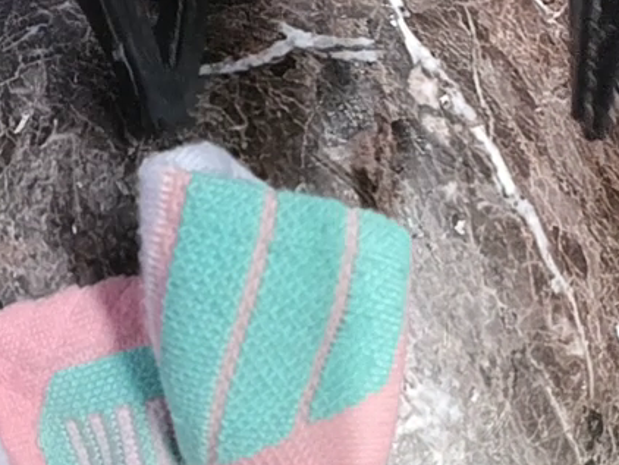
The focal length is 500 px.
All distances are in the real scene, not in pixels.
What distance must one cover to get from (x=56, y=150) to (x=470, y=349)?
0.123 meters

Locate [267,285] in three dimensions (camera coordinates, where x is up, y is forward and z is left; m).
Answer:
(-0.008, 0.078, 0.006)

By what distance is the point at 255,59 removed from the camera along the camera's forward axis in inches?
5.49

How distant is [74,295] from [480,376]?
10.6cm

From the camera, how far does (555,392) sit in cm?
13.5

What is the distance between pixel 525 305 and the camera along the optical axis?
0.457ft

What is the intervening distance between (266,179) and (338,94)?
3.5 centimetres

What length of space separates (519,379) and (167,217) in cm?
11.0

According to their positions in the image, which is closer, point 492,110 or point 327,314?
point 327,314

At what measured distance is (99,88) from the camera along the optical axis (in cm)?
12.6

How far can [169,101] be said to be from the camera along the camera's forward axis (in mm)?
123

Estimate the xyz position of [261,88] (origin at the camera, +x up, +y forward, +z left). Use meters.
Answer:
(0.040, 0.137, 0.013)

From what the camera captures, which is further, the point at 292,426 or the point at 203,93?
the point at 203,93

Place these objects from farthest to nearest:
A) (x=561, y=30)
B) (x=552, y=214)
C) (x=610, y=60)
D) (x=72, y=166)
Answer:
(x=561, y=30), (x=552, y=214), (x=72, y=166), (x=610, y=60)

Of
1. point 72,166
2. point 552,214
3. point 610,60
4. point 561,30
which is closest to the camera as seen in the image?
point 610,60

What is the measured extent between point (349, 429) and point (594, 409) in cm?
10.4

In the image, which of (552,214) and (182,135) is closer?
(182,135)

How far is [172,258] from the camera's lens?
0.077 meters

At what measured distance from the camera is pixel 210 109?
132mm

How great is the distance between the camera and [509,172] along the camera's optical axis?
0.150m

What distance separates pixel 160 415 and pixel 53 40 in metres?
0.108

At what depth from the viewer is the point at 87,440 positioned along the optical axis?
88 millimetres

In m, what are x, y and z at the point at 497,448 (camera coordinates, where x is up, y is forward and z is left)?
(-0.060, 0.126, -0.053)
